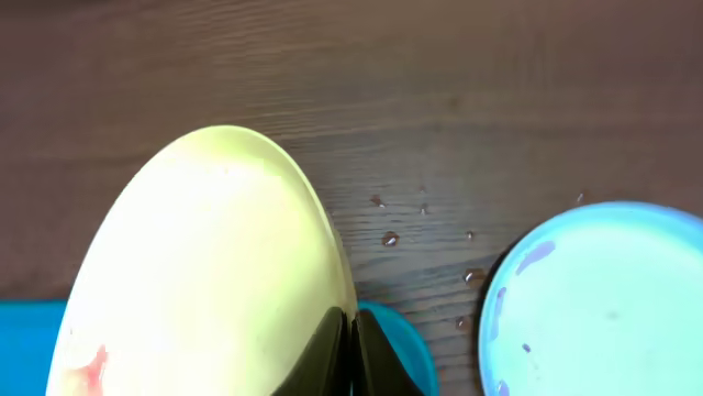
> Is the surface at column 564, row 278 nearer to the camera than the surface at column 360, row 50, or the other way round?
the surface at column 564, row 278
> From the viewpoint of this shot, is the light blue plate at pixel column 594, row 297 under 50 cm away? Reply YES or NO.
YES
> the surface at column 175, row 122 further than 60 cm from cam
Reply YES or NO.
NO
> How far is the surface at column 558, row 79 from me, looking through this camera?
about 25.9 cm
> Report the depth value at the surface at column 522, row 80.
about 26.3 cm
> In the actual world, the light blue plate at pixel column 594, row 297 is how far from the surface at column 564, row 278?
about 2.0 cm
